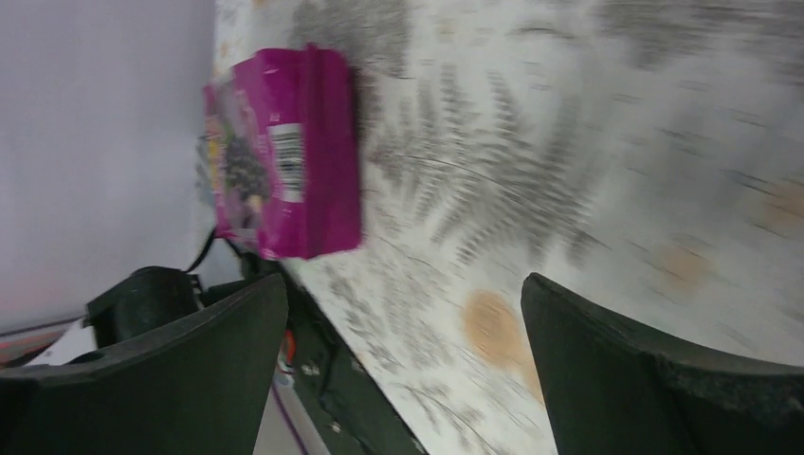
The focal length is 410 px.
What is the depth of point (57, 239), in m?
0.54
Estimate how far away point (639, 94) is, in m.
0.15
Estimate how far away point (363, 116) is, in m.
0.27
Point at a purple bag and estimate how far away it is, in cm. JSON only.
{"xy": [283, 156], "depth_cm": 24.5}
